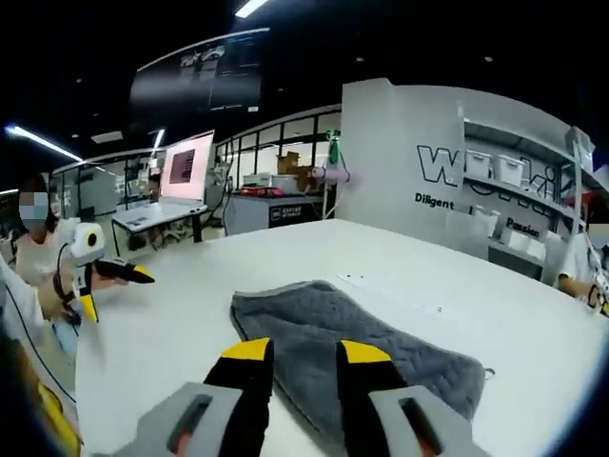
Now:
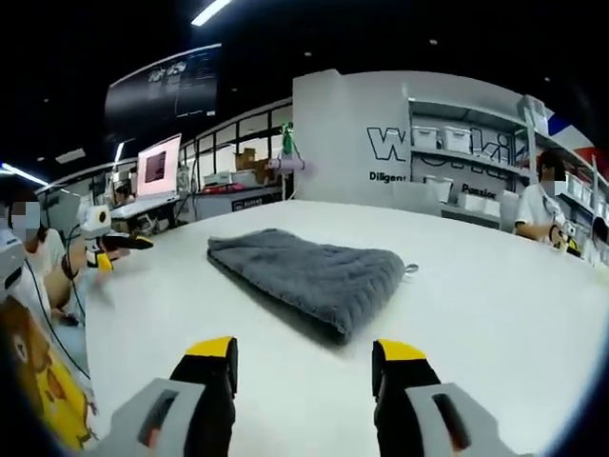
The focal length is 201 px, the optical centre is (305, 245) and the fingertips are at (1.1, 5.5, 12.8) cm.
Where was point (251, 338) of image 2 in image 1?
out of view
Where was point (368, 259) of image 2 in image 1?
[456, 377]
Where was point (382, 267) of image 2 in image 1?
[468, 393]
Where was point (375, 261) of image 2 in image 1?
[463, 382]
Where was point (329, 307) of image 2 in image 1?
out of view
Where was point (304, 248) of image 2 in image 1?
[370, 335]
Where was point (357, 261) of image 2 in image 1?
[442, 378]
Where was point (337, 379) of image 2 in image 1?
out of view
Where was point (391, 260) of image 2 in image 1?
[479, 381]
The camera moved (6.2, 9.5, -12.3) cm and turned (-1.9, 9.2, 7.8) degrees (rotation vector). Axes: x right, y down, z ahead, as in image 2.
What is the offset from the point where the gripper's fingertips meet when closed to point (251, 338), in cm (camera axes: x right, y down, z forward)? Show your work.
In image 1: out of view, so can't triangulate
Estimated depth ≈ 21.1 cm
Right of the camera ≈ -6.3 cm
Down from the camera ≈ 10.9 cm
From the fingertips = (right, down, depth) - fingertips = (-6.3, 10.9, 21.1) - (1.1, 5.5, 12.8) = (-7.4, 5.4, 8.3) cm
Between the fingers? no
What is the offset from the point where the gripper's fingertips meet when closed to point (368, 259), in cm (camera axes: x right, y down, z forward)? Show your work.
In image 1: (456, 377)
Lens distortion: too large to triangulate
Estimated depth ≈ 28.7 cm
Right of the camera ≈ 9.3 cm
Down from the camera ≈ 2.1 cm
From the fingertips = (right, down, depth) - fingertips = (9.3, 2.1, 28.7) - (1.1, 5.5, 12.8) = (8.2, -3.4, 15.9) cm
Between the fingers? no
